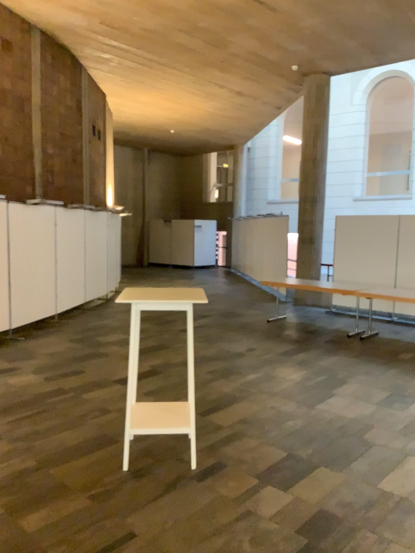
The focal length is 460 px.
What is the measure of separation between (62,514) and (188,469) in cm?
86

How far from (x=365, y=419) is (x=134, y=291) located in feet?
7.70

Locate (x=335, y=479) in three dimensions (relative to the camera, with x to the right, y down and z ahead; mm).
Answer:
(846, 1379, 3055)

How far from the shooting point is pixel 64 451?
3352mm

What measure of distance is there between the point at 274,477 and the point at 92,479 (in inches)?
46.6

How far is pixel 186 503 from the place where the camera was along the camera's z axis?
2.76 metres

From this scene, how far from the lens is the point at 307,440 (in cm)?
359

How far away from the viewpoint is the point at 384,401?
4395 millimetres

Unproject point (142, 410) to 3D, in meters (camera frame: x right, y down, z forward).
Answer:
(-0.47, 1.02, 3.38)

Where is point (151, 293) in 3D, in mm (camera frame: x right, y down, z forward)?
(-381, 161, 3191)

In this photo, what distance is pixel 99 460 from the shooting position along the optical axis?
127 inches

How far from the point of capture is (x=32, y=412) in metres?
4.00

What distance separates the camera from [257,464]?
10.6ft

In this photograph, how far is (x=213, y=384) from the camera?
15.6 feet

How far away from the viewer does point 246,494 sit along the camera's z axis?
286 centimetres
